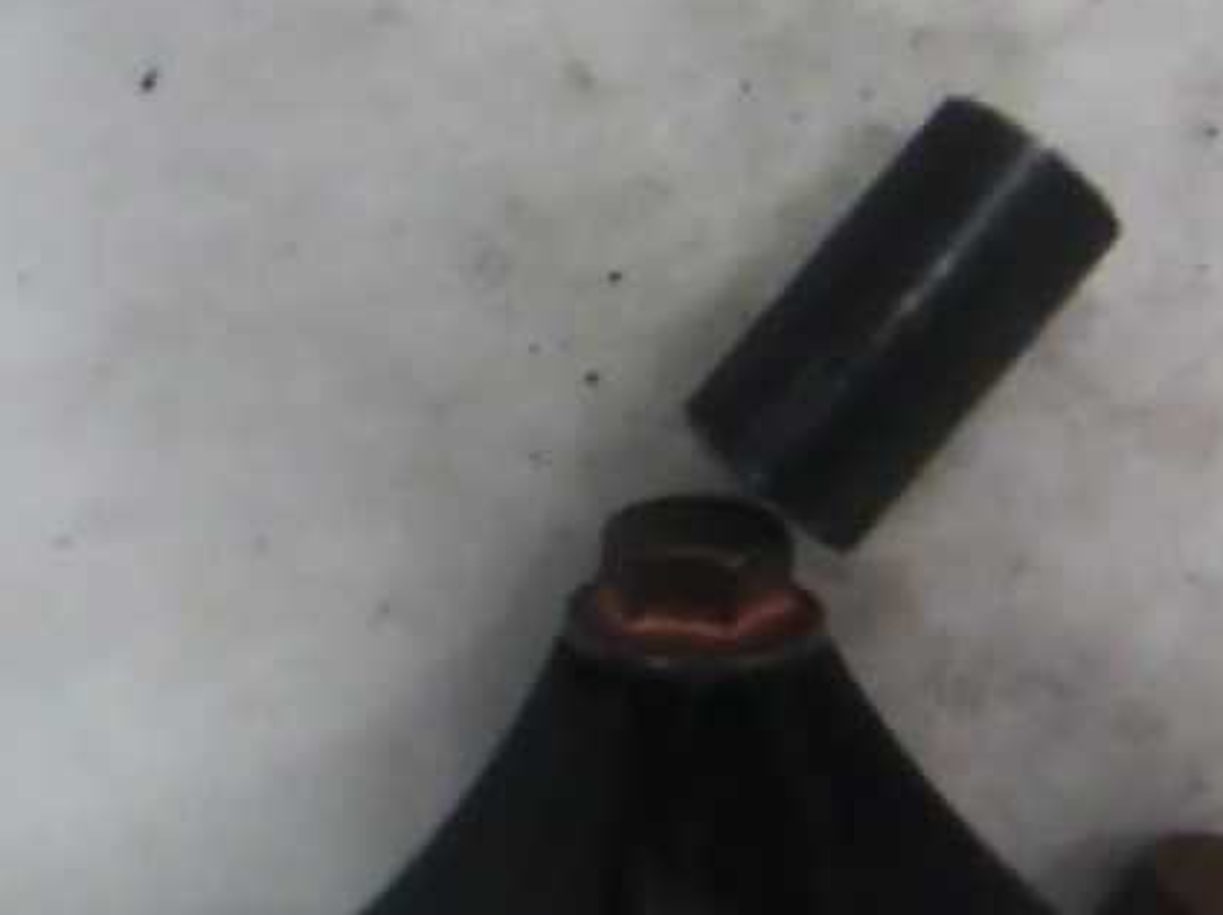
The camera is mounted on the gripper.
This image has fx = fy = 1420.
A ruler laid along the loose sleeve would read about 34 mm.
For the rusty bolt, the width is 17 mm.
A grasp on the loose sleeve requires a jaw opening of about 17 mm.
